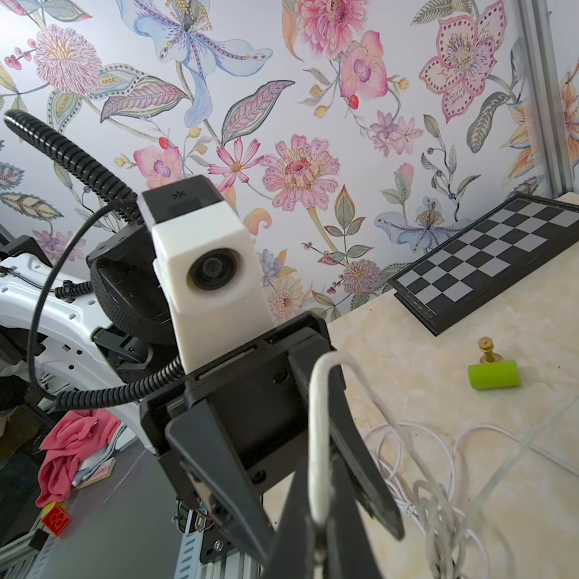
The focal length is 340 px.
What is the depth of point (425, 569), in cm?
33.9
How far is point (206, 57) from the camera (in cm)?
55.7
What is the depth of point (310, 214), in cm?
69.5
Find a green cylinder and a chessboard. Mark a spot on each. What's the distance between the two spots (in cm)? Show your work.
Green cylinder: at (487, 374), depth ≈ 43.7 cm
Chessboard: at (531, 228), depth ≈ 58.4 cm
Difference in the image plane ≈ 25.1 cm
Depth difference = 58.4 - 43.7 = 14.7 cm
Straight-line distance = sqrt(difference in the image plane^2 + depth difference^2) = sqrt(25.1^2 + 14.7^2) = 29.1 cm
